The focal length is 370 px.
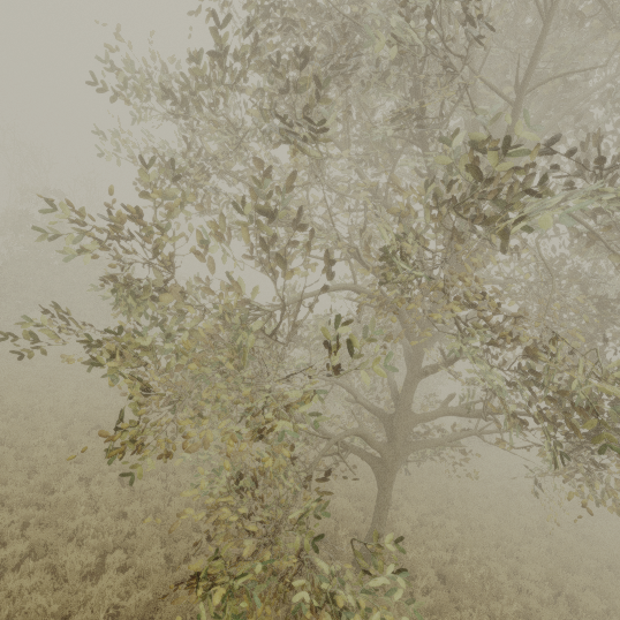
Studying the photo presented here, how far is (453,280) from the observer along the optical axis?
4.50 m

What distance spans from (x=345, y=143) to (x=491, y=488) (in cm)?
1619

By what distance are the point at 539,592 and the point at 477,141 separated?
39.1 ft

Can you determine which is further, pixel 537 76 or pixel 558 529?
pixel 558 529

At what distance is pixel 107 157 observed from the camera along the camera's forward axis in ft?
21.4

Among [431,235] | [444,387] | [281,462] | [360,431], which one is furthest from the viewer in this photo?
[444,387]

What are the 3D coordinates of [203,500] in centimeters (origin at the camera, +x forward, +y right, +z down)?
(1039, -302, 549)

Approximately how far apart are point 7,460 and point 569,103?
50.6 feet

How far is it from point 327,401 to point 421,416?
34.9 feet

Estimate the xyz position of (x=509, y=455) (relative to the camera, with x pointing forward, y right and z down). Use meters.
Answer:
(20.85, 11.96, 8.76)

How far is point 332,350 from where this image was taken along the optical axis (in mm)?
3994

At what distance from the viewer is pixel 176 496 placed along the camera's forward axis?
1034 centimetres

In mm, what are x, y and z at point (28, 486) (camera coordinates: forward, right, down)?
(9158, -6872, 4374)

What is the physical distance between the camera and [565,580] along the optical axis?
32.8 ft

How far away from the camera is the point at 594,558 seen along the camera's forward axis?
11.6 metres

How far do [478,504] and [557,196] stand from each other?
48.8 feet

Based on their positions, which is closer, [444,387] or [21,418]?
[21,418]

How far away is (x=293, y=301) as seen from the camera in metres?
6.64

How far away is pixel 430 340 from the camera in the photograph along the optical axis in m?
8.89

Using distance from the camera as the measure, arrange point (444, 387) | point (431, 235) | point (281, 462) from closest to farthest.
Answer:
point (281, 462) < point (431, 235) < point (444, 387)

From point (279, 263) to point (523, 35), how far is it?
708 centimetres

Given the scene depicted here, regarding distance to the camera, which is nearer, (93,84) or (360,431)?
(93,84)

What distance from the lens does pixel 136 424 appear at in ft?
15.1
